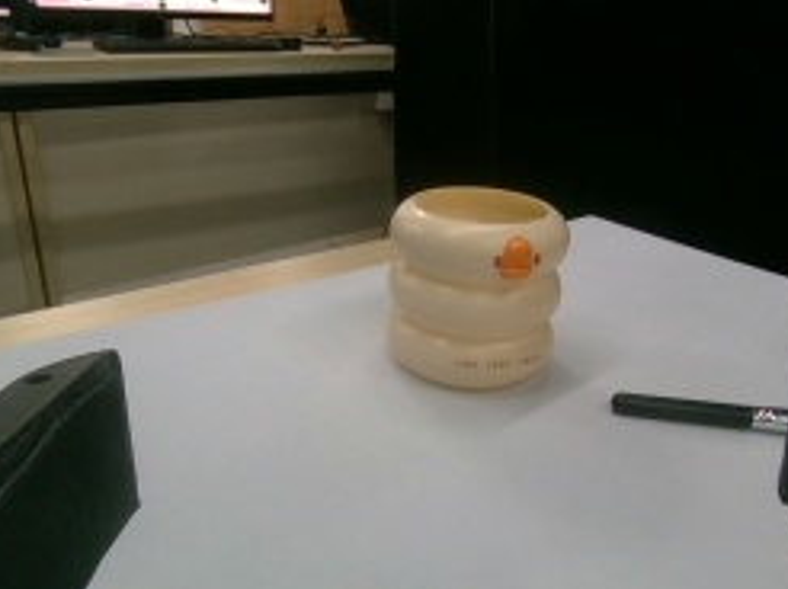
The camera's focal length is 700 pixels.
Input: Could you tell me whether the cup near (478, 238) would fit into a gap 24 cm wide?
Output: yes
